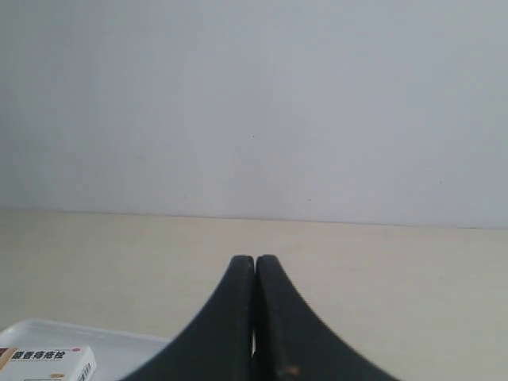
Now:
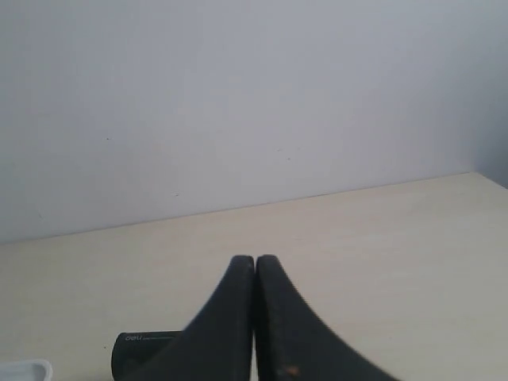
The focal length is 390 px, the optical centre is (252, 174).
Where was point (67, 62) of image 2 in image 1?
[233, 62]
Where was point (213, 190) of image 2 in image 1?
[349, 201]
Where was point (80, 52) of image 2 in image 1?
[246, 54]
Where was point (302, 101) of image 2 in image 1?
[472, 124]
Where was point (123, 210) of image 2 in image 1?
[258, 205]
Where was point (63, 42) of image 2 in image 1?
[233, 43]
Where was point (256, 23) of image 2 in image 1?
[435, 35]
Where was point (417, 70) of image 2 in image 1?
out of view
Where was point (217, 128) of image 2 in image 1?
[367, 140]
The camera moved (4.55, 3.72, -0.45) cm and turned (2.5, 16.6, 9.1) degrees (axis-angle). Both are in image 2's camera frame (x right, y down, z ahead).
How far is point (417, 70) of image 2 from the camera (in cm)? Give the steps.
Match in image 1: out of view, so can't triangulate
Estimated depth ≈ 61.1 cm
